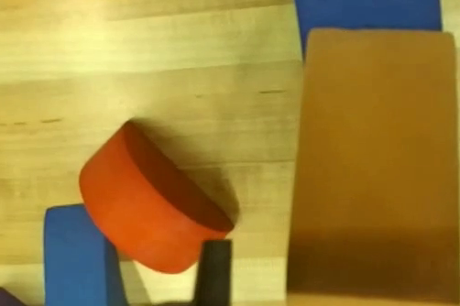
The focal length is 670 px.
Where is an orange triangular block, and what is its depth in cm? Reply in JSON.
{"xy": [375, 247], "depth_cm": 14.6}
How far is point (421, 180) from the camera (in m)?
0.150
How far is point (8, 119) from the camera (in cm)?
35.9
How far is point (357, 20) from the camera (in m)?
0.171
